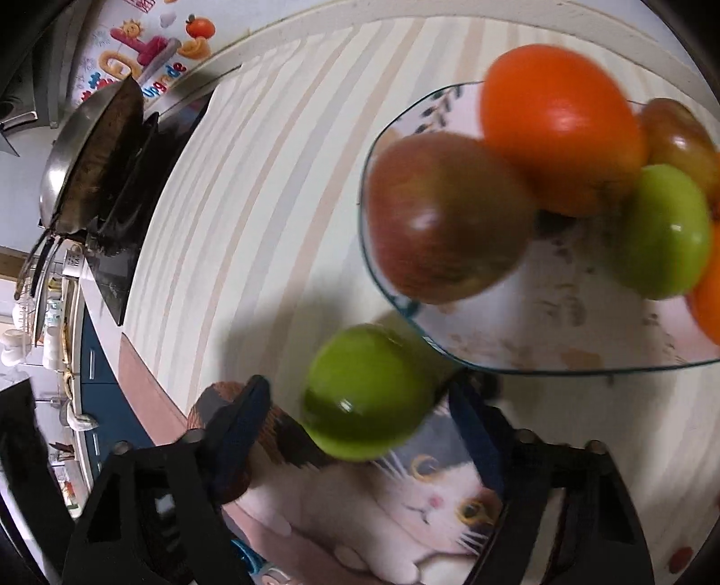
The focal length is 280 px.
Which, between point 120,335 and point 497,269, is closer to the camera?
point 497,269

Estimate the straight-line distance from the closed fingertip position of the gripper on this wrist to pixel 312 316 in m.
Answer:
0.05

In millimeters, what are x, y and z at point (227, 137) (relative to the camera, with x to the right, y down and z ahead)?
(-146, -189, 245)

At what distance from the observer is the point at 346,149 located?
17.3cm

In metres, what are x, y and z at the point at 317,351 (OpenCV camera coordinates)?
(-0.024, 0.027, 0.160)

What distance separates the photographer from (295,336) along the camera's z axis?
167mm

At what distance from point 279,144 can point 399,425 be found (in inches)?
8.98

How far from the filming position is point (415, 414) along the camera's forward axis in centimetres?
9.6

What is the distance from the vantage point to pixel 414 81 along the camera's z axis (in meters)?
0.16

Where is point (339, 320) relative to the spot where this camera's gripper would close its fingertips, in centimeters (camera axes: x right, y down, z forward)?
(-1.2, -2.8, 2.8)

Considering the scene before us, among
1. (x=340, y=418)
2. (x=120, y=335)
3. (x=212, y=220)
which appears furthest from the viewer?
(x=120, y=335)

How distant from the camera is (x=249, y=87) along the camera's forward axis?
25.5 centimetres

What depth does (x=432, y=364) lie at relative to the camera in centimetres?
13.2

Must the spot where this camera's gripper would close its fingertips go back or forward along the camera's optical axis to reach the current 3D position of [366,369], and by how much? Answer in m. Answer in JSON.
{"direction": "back", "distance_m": 0.032}

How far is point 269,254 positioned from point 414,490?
0.18 metres

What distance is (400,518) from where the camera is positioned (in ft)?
0.40

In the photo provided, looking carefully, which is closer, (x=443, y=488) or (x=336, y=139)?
(x=443, y=488)

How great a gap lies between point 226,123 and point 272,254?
0.725ft

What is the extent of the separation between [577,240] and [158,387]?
0.37m

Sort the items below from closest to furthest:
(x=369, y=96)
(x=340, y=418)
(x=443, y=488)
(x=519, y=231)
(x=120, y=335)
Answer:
(x=519, y=231) → (x=340, y=418) → (x=443, y=488) → (x=369, y=96) → (x=120, y=335)

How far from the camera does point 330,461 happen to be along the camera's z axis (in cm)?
14.6

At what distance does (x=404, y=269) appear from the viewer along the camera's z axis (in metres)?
0.08

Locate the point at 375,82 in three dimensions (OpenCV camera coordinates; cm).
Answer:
(1.5, -18.3, 17.4)

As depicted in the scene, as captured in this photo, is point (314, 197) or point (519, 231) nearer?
point (519, 231)

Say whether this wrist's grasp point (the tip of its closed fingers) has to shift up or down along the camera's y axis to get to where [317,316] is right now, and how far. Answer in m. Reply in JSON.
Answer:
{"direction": "up", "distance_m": 0.030}

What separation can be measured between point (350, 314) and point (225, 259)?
0.403 feet

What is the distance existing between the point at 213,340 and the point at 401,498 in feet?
0.58
